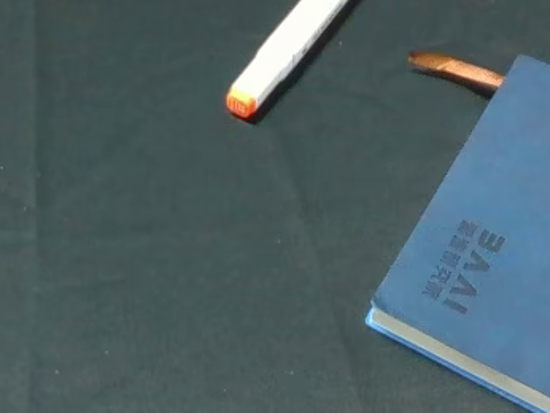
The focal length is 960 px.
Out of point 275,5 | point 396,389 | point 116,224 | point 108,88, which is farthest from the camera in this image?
point 275,5

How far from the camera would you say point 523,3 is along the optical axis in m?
0.505

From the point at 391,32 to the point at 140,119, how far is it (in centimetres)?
13.5

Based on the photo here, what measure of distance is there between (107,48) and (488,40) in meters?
0.187

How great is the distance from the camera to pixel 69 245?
40.3cm

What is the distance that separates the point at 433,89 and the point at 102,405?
0.717ft

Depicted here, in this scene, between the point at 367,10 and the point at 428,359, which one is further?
the point at 367,10

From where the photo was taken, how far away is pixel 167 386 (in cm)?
36.9

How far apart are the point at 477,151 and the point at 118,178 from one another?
0.512ft

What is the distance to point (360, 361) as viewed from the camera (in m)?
0.381

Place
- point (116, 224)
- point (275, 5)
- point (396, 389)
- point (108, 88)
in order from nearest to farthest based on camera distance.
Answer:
1. point (396, 389)
2. point (116, 224)
3. point (108, 88)
4. point (275, 5)

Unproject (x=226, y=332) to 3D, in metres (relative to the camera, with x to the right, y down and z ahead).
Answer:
(-0.019, 0.051, 0.384)

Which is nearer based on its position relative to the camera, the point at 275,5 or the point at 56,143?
the point at 56,143

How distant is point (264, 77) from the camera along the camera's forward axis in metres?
0.446

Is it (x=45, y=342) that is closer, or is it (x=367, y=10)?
(x=45, y=342)

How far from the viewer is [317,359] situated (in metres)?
0.380

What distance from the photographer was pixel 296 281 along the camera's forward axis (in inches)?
15.75

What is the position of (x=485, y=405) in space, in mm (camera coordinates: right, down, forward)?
(80, 77, 374)

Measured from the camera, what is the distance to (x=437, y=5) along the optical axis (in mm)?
500

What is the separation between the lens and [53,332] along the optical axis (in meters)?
0.379

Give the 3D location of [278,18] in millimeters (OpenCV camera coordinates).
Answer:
(2, -94, 489)

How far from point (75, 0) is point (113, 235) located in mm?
145

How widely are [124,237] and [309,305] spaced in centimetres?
8.4
